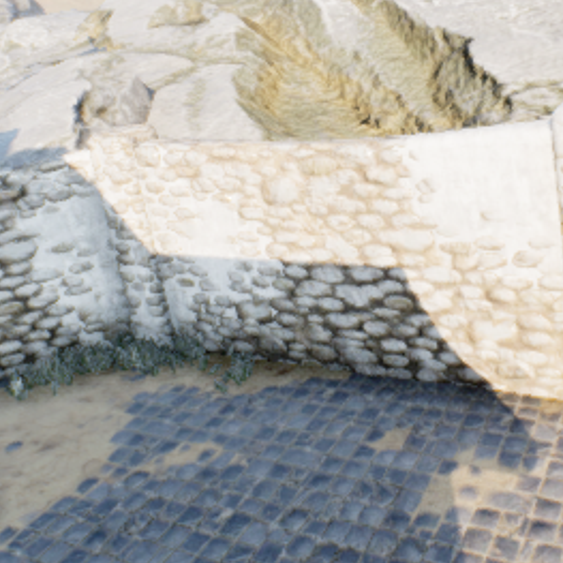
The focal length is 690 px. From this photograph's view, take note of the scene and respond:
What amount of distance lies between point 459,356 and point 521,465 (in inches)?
60.3

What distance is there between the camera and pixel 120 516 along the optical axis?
25.2 ft

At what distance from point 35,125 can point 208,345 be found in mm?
4607

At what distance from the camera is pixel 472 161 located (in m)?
6.86

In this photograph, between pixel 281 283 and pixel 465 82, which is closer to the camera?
pixel 281 283

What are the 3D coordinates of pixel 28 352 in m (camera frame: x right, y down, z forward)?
(-3.54, 0.87, 10.97)

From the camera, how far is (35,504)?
8.21 metres

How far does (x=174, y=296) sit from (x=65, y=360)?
1890mm

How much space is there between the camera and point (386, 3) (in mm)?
12542

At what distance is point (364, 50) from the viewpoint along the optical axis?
12239mm

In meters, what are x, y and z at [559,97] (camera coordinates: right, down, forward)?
(3.72, -2.42, 8.44)

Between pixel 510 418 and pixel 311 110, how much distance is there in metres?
7.02

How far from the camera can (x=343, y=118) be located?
12004mm

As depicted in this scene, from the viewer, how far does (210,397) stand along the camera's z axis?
9292 millimetres

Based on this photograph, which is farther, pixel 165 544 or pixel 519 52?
pixel 519 52

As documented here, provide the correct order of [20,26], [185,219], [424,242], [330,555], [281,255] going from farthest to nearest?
1. [20,26]
2. [185,219]
3. [281,255]
4. [424,242]
5. [330,555]

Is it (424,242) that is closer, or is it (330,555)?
(330,555)

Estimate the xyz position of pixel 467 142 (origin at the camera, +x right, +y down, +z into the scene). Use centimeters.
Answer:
(194, -144, 679)

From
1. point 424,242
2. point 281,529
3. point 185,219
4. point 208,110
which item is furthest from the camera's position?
point 208,110

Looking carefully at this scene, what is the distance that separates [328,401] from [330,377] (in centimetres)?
50

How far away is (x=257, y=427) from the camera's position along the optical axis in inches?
333

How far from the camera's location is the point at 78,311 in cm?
1079

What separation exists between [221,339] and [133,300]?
1.47 m
